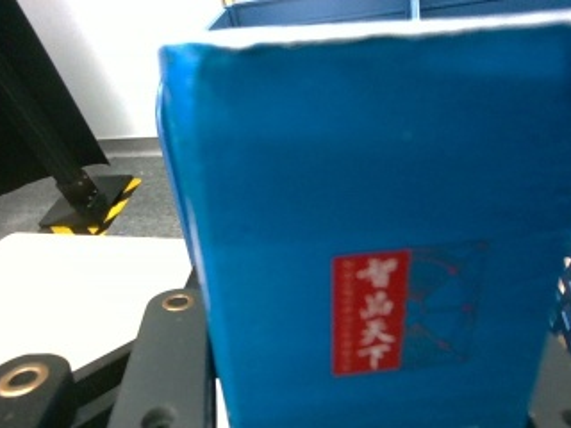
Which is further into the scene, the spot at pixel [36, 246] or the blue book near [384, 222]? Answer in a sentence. Comparing how far the spot at pixel [36, 246] and the blue book near [384, 222] are from the camera, the farther is the spot at pixel [36, 246].
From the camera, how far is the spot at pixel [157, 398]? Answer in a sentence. The picture puts the spot at pixel [157, 398] at a depth of 0.06 m.
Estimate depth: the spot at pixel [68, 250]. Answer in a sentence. The spot at pixel [68, 250] appears at a camera distance of 0.50 m.
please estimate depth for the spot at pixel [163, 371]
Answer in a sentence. Along the camera's viewing axis, the spot at pixel [163, 371] is 0.06 m out.
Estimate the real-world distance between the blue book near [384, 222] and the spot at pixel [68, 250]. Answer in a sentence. The distance of the blue book near [384, 222] from the spot at pixel [68, 250] is about 0.54 m.
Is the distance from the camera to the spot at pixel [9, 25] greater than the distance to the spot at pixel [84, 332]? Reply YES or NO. YES.
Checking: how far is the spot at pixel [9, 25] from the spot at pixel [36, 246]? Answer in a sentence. The distance separating the spot at pixel [9, 25] and the spot at pixel [36, 246] is roughly 1.04 m.
